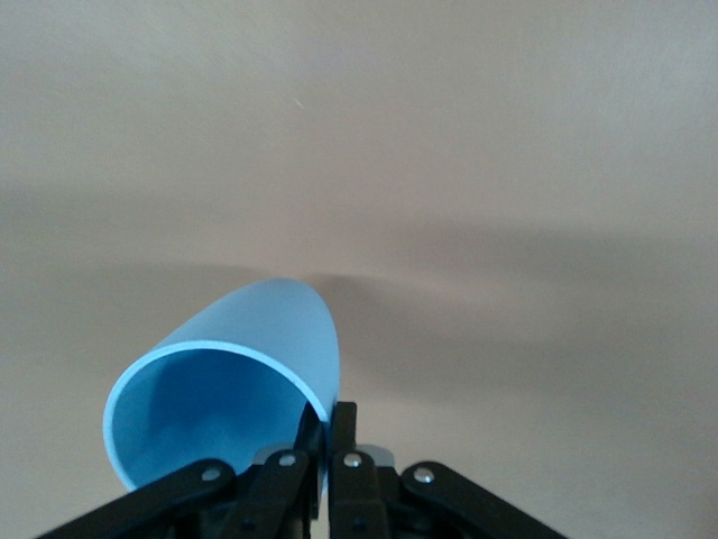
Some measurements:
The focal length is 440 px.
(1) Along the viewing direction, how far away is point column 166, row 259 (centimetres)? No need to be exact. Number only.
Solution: 29
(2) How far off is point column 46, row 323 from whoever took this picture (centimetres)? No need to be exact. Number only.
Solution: 31
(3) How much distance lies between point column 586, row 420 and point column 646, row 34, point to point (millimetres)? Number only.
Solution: 261
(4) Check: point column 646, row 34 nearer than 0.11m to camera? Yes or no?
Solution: No
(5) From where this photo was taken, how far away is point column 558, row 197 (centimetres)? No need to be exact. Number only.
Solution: 27
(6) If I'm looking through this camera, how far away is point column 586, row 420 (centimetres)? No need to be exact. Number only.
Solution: 33
